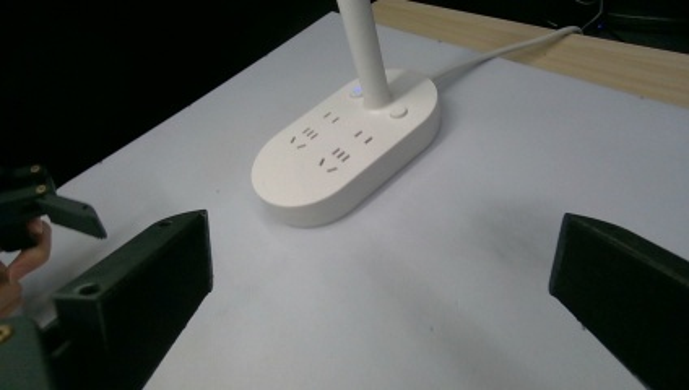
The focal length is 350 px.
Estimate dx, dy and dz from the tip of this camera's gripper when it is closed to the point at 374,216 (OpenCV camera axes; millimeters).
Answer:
(15, 10, 159)

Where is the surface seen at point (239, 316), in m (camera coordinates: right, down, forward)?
(-0.074, 0.086, 0.249)

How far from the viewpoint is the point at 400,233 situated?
0.255m

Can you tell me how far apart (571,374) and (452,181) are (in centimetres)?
14.2

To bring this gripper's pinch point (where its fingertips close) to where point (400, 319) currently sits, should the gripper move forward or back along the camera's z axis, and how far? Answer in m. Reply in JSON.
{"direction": "forward", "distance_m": 0.105}

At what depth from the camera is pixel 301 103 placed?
1.303ft

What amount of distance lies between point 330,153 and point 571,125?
18.9 cm

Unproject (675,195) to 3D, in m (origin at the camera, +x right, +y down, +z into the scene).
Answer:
(0.204, 0.001, 0.216)

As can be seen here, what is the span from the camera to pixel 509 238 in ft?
0.753

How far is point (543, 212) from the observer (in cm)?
23.4

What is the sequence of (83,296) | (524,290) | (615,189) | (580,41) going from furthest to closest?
(580,41) → (615,189) → (524,290) → (83,296)

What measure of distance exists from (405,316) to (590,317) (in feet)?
0.479

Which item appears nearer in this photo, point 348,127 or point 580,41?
point 348,127

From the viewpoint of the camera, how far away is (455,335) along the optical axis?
20.2 centimetres

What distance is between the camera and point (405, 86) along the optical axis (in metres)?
0.312

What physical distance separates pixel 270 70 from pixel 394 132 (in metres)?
0.257

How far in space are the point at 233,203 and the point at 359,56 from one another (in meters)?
0.170

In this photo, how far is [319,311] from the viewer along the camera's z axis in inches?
9.24

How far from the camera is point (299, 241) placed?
0.905ft

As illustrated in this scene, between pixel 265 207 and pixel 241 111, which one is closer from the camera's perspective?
pixel 265 207

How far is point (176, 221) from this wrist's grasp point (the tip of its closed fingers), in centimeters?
5.6

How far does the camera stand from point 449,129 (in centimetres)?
30.8

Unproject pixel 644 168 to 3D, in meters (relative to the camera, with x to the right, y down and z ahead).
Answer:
(0.200, -0.018, 0.233)

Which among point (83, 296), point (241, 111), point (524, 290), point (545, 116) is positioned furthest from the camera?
point (241, 111)

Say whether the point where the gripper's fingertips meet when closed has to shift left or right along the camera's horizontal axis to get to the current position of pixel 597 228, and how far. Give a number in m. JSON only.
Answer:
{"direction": "right", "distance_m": 0.047}

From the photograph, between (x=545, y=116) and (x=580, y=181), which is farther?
(x=545, y=116)

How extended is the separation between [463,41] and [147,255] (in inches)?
17.38
